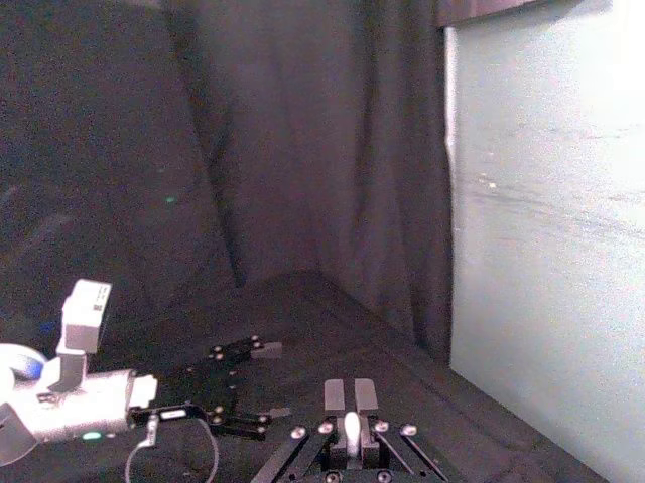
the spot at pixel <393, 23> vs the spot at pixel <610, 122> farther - The spot at pixel <393, 23>.
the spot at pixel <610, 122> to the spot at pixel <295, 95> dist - 51.9 cm.
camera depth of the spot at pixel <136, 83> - 66.7 cm.
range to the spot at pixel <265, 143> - 78.8 cm.
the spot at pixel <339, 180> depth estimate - 84.3 cm.
